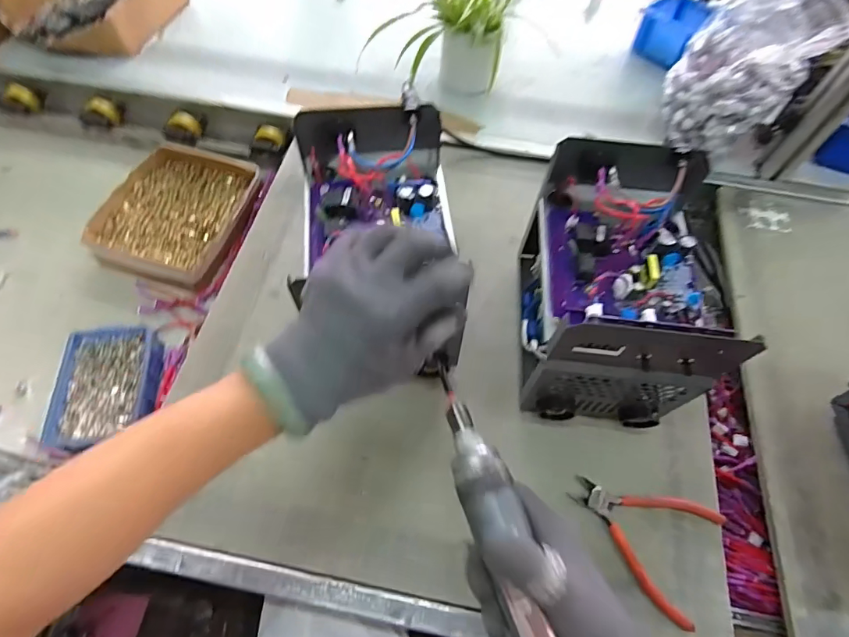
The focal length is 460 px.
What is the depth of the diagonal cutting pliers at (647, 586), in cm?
44.4
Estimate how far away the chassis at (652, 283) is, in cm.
46.2
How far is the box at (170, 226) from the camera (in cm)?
69.4
